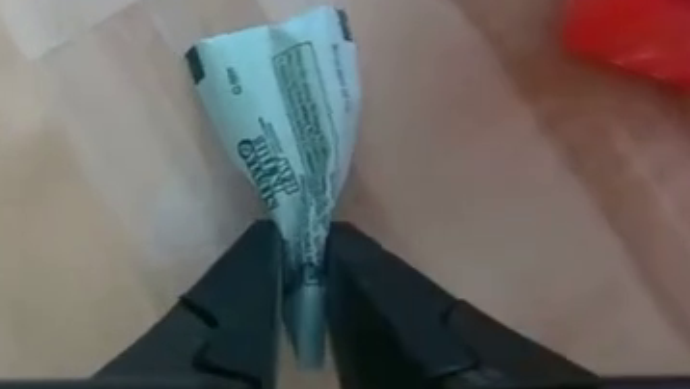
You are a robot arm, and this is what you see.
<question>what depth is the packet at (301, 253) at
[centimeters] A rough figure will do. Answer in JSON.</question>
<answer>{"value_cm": 10}</answer>
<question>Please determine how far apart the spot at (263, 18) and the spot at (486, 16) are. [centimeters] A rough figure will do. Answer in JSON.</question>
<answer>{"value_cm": 4}</answer>
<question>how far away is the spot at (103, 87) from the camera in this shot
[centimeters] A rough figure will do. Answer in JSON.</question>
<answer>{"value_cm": 11}</answer>
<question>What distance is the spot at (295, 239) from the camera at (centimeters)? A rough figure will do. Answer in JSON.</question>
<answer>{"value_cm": 10}</answer>
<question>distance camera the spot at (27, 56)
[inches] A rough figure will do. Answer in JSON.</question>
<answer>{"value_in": 4}</answer>
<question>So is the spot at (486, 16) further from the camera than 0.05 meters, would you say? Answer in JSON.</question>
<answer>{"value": true}</answer>
